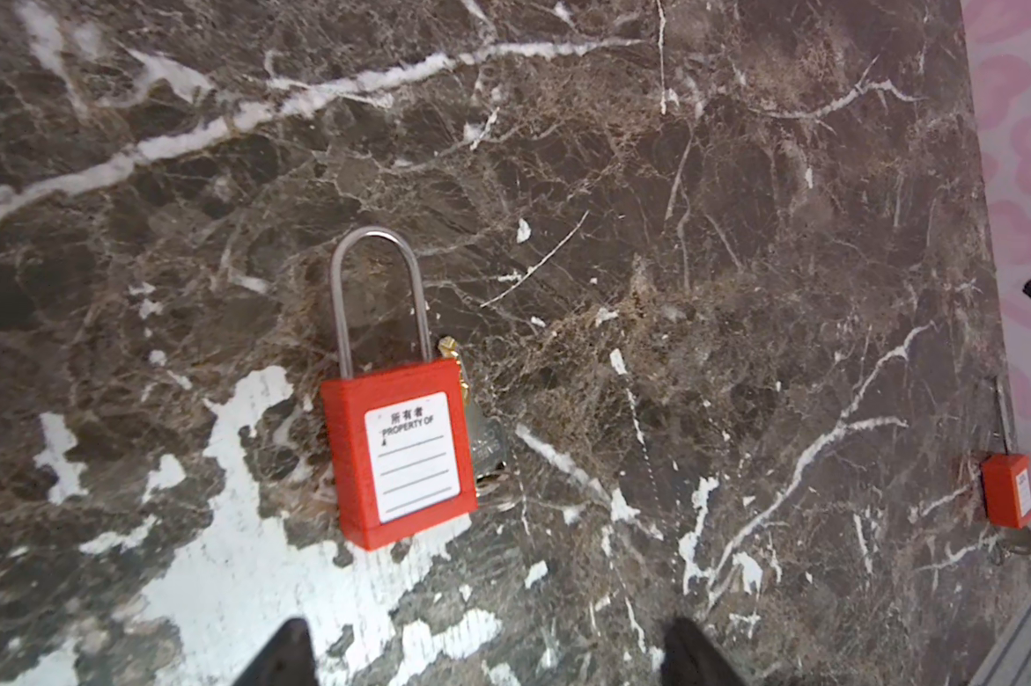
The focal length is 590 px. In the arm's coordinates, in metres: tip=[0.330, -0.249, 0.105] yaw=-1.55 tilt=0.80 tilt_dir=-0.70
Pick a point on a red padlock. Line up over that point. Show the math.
Red padlock: pixel (397, 462)
Spot straight below the gripper: (293, 532)
Offset right in the image ≈ 0.022 m
Offset up in the image ≈ 0.020 m
Image right, in the arm's axes = (cos(yaw), sin(yaw)) = (cos(-1.55), sin(-1.55)) = (0.021, -1.000)
Image up, in the arm's axes = (-sin(yaw), cos(yaw)) = (1.000, 0.021)
Move = offset right · image right + offset up · image up = 0.022 · (0.021, -1.000) + 0.020 · (1.000, 0.021) = (0.020, -0.022) m
Goal = tip + move = (0.330, -0.249) + (0.020, -0.022) = (0.350, -0.271) m
Distance to move = √(0.020² + (-0.022)²) = 0.030 m
Lined up before the move (within 0.02 m)? 0.030 ≥ 0.02, so no
